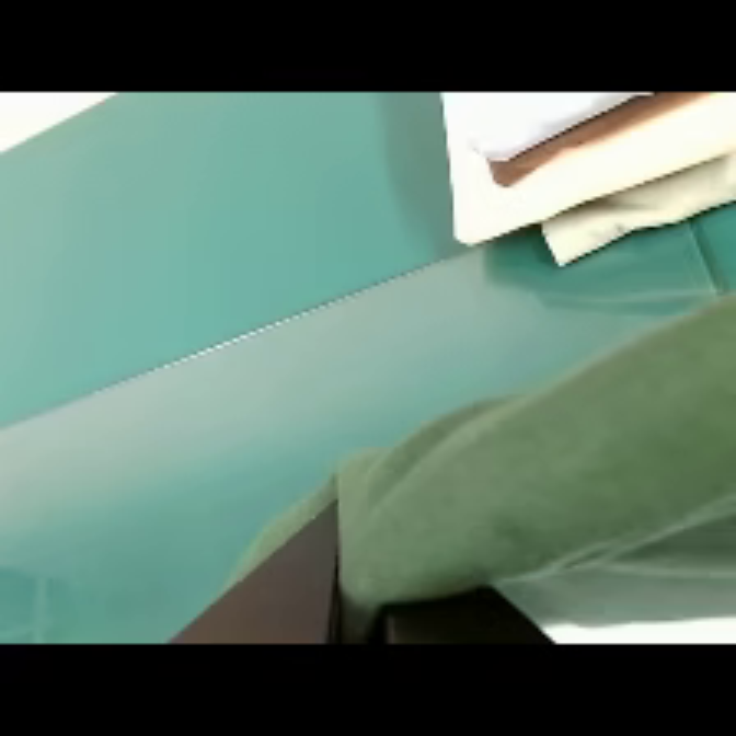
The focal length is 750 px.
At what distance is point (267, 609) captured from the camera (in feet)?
0.373

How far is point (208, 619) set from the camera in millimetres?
110

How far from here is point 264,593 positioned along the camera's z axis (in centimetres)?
12.0

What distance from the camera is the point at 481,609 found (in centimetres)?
11.5

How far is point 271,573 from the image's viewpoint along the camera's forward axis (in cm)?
12.5
